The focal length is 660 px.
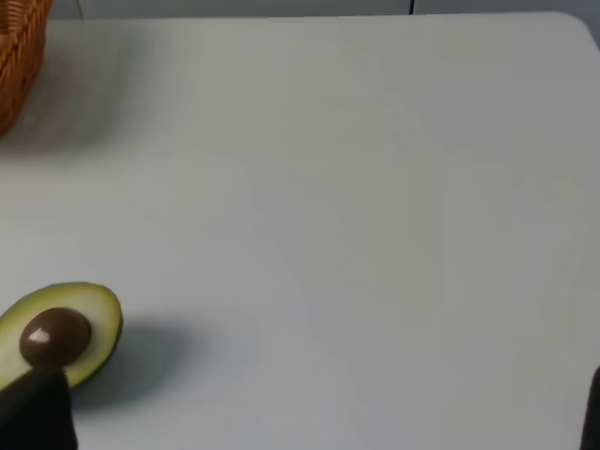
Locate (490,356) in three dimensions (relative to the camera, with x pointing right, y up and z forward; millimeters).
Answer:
(120, -83, 420)

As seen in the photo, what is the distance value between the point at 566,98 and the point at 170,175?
0.36 meters

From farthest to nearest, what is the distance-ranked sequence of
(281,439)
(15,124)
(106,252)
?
(15,124) > (106,252) > (281,439)

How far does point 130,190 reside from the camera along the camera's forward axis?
520 millimetres

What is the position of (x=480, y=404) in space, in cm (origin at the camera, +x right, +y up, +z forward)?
(10.8, -10.7, 39.9)

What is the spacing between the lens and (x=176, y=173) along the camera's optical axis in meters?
0.53

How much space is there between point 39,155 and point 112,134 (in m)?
0.06

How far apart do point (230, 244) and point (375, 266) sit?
4.15 inches

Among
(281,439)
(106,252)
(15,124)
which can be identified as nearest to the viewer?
(281,439)

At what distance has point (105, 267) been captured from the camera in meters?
0.47

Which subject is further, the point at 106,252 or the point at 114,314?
the point at 106,252

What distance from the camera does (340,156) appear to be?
0.55m

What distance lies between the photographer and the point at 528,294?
451 millimetres

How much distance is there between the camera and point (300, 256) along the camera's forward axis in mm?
473

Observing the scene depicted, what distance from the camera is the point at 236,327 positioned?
17.08 inches

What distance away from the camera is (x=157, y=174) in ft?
1.75

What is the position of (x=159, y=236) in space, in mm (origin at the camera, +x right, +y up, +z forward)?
(-103, -9, 486)

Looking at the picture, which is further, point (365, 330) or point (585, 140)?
point (585, 140)

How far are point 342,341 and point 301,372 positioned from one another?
3.4cm

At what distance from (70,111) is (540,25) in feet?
1.54

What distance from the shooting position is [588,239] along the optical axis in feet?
1.59

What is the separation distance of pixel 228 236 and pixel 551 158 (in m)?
0.27

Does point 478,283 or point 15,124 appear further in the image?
point 15,124
